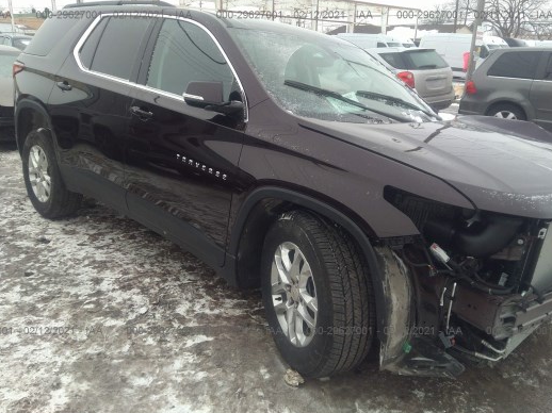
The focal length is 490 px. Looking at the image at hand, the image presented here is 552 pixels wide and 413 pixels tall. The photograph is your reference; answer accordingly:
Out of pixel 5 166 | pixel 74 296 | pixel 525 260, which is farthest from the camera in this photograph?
pixel 5 166

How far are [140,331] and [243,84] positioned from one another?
1.54 metres

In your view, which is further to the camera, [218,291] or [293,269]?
[218,291]

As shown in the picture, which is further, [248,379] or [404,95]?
[404,95]

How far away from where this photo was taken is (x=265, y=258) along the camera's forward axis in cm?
264

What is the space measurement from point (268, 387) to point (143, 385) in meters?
0.61

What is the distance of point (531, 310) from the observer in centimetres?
211

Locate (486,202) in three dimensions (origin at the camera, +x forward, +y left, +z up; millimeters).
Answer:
(1914, -835, 15)

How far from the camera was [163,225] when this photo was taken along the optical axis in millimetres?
3267

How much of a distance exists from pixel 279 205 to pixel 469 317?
3.45 ft

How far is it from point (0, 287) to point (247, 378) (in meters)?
1.93

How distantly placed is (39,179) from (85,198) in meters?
0.45

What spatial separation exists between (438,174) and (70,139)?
3.04 m

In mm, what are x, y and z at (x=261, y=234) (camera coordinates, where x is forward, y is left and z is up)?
(2722, 78, -156)

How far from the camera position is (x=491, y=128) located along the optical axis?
2.98 metres

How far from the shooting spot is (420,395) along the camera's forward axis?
2.44 meters

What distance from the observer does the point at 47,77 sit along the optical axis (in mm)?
4230

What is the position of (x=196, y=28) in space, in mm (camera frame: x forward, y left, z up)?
(3056, 489, 1104)

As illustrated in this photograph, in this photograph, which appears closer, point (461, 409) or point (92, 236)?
point (461, 409)

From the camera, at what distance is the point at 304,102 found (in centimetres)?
264

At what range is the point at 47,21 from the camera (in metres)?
4.68

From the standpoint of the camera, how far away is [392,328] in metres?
2.15

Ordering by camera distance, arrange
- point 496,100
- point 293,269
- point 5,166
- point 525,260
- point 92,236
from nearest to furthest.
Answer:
1. point 525,260
2. point 293,269
3. point 92,236
4. point 5,166
5. point 496,100
